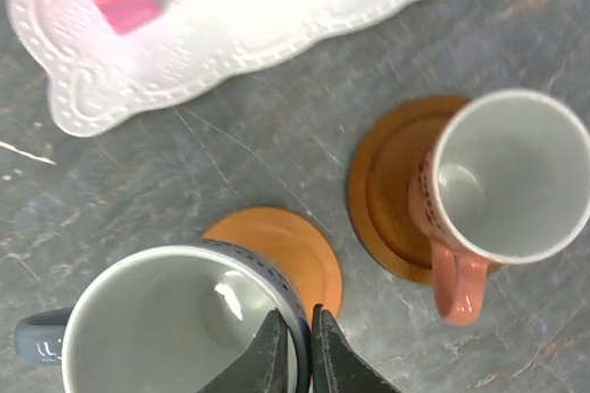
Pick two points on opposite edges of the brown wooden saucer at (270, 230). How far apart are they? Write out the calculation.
Physical span ≈ 7.7 cm
Edges: (235, 213), (341, 295)
Apparent span = √((341 - 235)² + (295 - 213)²) = 134 px
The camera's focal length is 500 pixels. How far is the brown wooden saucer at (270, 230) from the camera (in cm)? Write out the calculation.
Depth = focal length · physical span / apparent span = 500 · 7.7 / 134 = 28.7 cm
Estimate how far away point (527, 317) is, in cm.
29.5
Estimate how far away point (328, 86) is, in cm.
29.0
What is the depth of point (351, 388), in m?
0.086
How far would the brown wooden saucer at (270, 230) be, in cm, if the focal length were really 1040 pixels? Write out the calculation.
Depth = focal length · physical span / apparent span = 1040 · 7.7 / 134 = 59.8 cm
